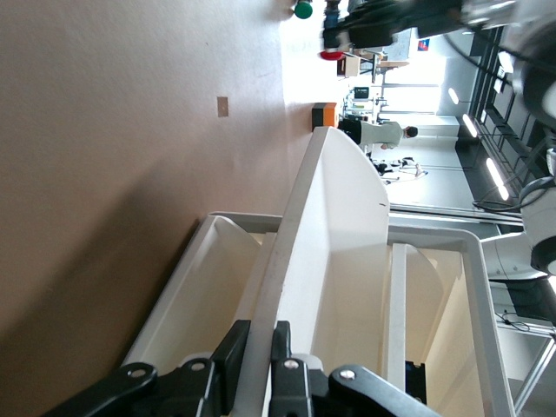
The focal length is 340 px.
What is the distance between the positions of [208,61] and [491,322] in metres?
0.368

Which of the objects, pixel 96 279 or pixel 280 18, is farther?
pixel 280 18

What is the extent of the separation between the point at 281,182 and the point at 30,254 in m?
0.549

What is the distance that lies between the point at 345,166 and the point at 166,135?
16.5 centimetres

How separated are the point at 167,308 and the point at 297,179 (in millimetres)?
176

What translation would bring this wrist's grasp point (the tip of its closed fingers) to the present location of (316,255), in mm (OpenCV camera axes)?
(40, -26, 114)

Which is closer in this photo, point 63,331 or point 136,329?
point 63,331

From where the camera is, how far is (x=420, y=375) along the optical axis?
0.285 metres

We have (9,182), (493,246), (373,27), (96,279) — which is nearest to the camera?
(9,182)

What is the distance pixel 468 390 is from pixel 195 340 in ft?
0.844

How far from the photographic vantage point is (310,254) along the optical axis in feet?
0.855

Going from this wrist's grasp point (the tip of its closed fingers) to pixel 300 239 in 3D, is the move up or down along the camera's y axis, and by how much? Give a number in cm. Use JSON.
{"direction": "up", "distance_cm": 4.7}

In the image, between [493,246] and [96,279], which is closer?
[96,279]

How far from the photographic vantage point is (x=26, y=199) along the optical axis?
0.619ft

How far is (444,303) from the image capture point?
389mm

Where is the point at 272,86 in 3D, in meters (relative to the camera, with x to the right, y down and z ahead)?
(-0.015, -0.221, 0.591)

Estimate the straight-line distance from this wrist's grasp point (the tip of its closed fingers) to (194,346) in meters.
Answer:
0.215

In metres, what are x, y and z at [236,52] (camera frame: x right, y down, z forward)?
(-0.057, -0.209, 0.438)

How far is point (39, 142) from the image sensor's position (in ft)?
0.634

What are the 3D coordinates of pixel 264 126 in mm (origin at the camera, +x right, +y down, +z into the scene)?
(-27, -145, 568)

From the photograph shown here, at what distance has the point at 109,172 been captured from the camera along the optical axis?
9.70 inches

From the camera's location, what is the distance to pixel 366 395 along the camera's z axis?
0.321 feet

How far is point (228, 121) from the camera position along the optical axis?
430 mm

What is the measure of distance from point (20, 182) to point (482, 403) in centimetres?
33.0

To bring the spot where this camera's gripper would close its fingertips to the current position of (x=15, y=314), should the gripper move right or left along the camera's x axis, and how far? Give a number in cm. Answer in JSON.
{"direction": "left", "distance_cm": 13.9}

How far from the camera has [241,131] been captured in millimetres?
474

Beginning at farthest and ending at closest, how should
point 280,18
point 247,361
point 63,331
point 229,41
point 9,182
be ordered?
1. point 280,18
2. point 229,41
3. point 63,331
4. point 9,182
5. point 247,361
